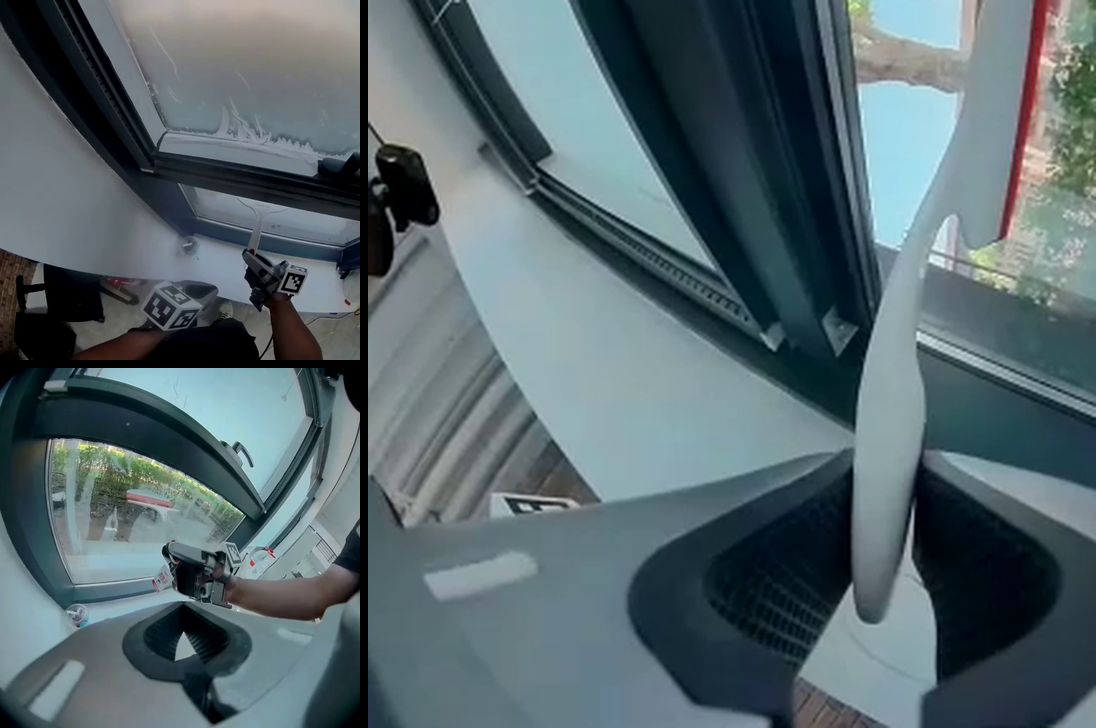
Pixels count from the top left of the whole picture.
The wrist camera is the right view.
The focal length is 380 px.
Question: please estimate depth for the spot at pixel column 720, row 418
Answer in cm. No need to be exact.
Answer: Its depth is about 52 cm.

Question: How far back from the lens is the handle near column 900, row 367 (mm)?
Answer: Looks like 97 mm.

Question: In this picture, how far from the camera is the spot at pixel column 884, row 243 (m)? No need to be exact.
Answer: About 0.35 m from the camera.

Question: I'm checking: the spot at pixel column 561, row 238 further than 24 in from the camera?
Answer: yes

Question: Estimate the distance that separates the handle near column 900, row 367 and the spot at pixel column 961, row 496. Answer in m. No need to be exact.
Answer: I'd say 0.04 m.

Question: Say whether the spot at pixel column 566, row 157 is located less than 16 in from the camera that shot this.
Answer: no

